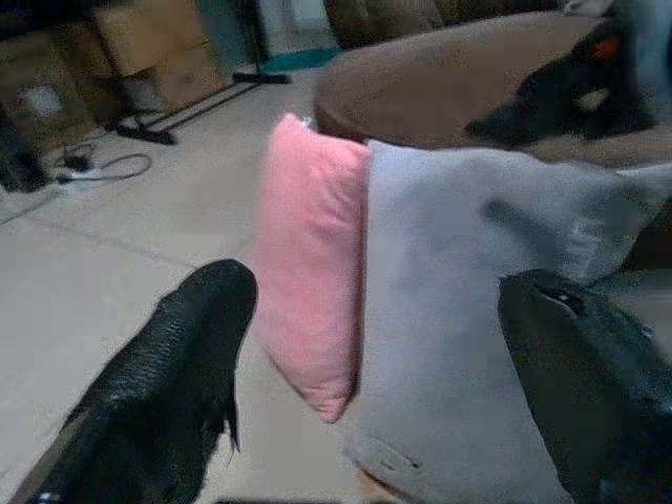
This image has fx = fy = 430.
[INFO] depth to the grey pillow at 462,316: 39 cm
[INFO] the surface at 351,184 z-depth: 48 cm
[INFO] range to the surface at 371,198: 46 cm
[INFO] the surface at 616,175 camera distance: 33 cm
